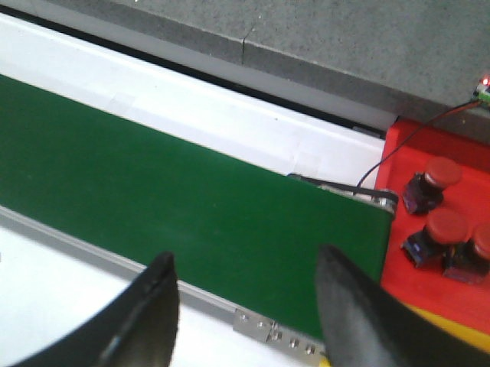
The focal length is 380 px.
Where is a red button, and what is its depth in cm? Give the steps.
Position in the image: (446, 225)
Opposite edges: (444, 243), (449, 209)
Span in the image = √((449 - 444)² + (243 - 209)²) = 34 px
True span ≈ 3.4 cm
Depth = focal length × true span / span in the image = 380 × 3.4 / 34 = 38.0 cm
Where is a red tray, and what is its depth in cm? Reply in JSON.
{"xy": [462, 302], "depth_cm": 39.8}
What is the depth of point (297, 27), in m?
0.506
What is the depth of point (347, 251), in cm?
35.2
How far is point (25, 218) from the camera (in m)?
0.352
